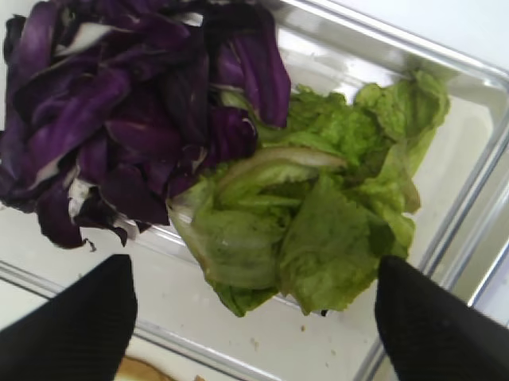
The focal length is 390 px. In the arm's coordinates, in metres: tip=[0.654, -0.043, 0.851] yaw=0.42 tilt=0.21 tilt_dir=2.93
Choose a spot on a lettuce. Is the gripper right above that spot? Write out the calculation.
Lettuce: at (318, 230)
Spot straight below the gripper: (270, 240)
Gap right in the image ≈ 0.018 m
Gap up in the image ≈ 0.007 m
Image right, in the arm's axes = (cos(yaw), sin(yaw)) = (cos(0.42), sin(0.42)) = (0.913, 0.408)
Image up, in the arm's axes = (-sin(yaw), cos(yaw)) = (-0.408, 0.913)
Move = gap right · image right + gap up · image up = 0.018 · (0.913, 0.408) + 0.007 · (-0.408, 0.913) = (0.014, 0.014) m
Goal = tip + move = (0.654, -0.043) + (0.014, 0.014) = (0.668, -0.029) m
Distance to move = √(0.014² + 0.014²) = 0.01980 m
Lined up (within 0.02 m)? 0.01980 < 0.02, so yes
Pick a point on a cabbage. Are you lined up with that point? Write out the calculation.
Cabbage: at (120, 119)
Spot straight below the gripper: (270, 240)
Gap right in the image ≈ -0.057 m
Gap up in the image ≈ 0.046 m
Image right, in the arm's axes = (cos(yaw), sin(yaw)) = (cos(0.42), sin(0.42)) = (0.913, 0.408)
Image up, in the arm's axes = (-sin(yaw), cos(yaw)) = (-0.408, 0.913)
Move = gap right · image right + gap up · image up = -0.057 · (0.913, 0.408) + 0.046 · (-0.408, 0.913) = (-0.071, 0.019) m
Goal = tip + move = (0.654, -0.043) + (-0.071, 0.019) = (0.583, -0.024) m
Distance to move = √((-0.071)² + 0.019²) = 0.073 m
Lined up (within 0.02 m)? 0.073 ≥ 0.02, so no
